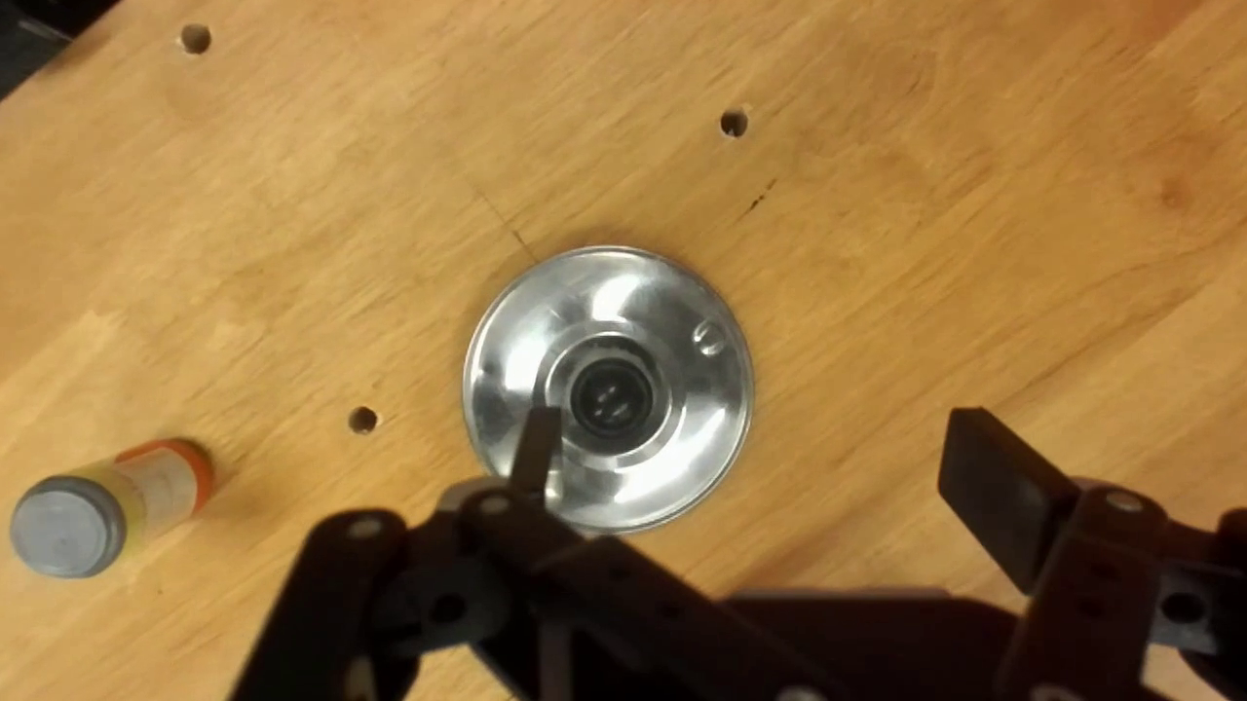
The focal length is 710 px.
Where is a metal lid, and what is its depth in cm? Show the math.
Location: (608, 339)
Edges: (490, 308), (730, 462)
Apparent span = sqrt((730 - 490)^2 + (462 - 308)^2) = 285 px
Real span: about 9.4 cm
Depth = focal length * real span / apparent span = 710 * 9.4 / 285 = 23.4 cm
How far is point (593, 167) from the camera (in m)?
0.237
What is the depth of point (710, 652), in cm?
7.5
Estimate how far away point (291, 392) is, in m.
0.240
